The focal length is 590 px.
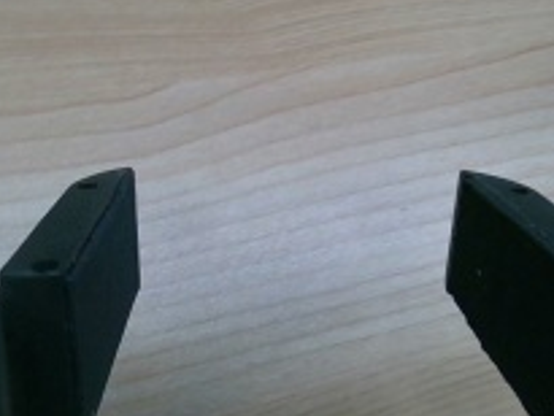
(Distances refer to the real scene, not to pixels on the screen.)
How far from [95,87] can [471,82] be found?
11.2 centimetres

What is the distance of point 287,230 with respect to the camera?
14.8 cm

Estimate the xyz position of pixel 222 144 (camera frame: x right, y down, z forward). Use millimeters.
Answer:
(-15, -17, 156)

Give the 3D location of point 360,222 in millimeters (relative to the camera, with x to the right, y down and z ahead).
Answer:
(21, 4, 152)

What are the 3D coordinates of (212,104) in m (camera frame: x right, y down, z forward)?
(-0.018, -0.029, 0.162)

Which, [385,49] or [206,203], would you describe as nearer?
[206,203]

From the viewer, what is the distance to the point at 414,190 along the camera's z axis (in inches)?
6.29

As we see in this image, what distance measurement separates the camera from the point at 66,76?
0.516 ft

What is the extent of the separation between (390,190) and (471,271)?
6.3cm

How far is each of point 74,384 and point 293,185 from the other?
9.1 centimetres

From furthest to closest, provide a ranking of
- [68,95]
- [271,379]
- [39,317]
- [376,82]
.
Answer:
[376,82] > [68,95] > [271,379] > [39,317]

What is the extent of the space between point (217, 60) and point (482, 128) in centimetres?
8.0

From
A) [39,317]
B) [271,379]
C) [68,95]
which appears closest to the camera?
[39,317]

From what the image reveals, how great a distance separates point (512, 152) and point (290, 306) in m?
0.08

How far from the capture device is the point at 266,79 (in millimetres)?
169

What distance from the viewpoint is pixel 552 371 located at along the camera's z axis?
7.8cm

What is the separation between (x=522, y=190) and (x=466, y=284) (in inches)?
0.69

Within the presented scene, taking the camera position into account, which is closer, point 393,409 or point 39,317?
point 39,317

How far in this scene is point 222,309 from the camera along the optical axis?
13.5 centimetres

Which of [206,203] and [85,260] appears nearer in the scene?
[85,260]

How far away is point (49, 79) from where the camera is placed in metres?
0.16

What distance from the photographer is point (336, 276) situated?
0.14 metres

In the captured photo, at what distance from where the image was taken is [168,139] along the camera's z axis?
15.4 cm
